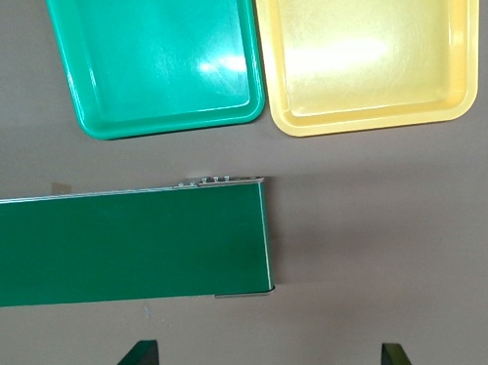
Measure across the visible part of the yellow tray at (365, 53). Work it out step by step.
Actual size: about 26.9 cm
Edges: (264, 58), (477, 58)
Apparent size = 477 - 264 = 213 px
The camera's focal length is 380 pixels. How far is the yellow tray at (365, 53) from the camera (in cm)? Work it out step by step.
Depth = focal length * actual size / apparent size = 380 * 26.9 / 213 = 48.0 cm
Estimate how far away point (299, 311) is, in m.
0.602
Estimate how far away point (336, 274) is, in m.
0.582
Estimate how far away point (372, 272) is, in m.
0.580
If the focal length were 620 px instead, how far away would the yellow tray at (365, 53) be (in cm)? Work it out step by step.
Depth = focal length * actual size / apparent size = 620 * 26.9 / 213 = 78.3 cm
